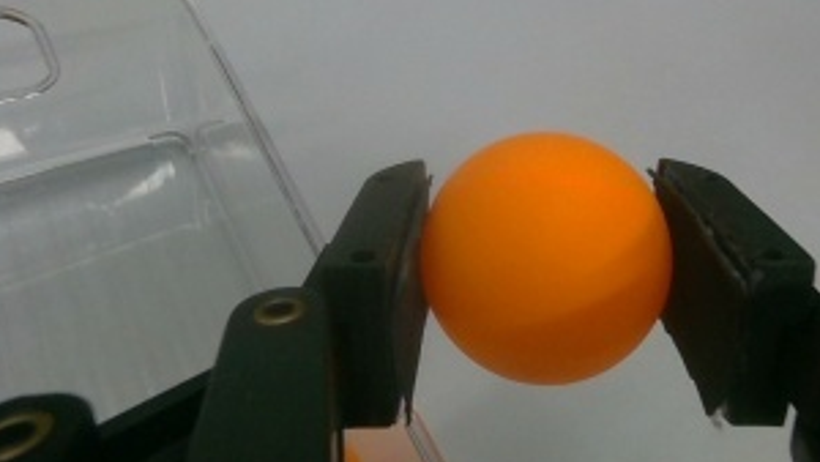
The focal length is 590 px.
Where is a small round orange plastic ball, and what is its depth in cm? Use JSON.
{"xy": [545, 250], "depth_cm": 7.0}
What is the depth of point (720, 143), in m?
0.309
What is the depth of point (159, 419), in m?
0.063
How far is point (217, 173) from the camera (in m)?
0.218
